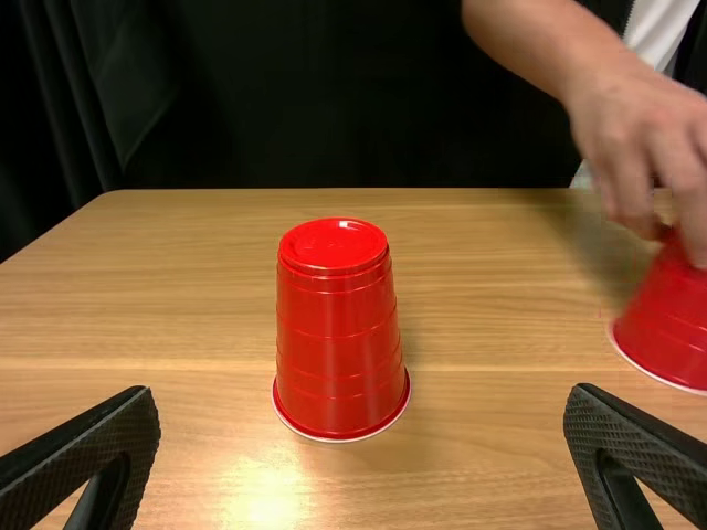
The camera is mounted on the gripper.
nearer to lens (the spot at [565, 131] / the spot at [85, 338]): spot at [85, 338]
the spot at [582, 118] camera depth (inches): 13.1
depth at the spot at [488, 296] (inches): 15.2
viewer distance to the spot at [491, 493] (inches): 9.1
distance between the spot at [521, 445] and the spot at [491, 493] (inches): 1.5
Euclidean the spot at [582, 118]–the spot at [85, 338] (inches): 17.0
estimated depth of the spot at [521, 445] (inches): 10.1
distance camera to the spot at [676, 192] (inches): 10.4
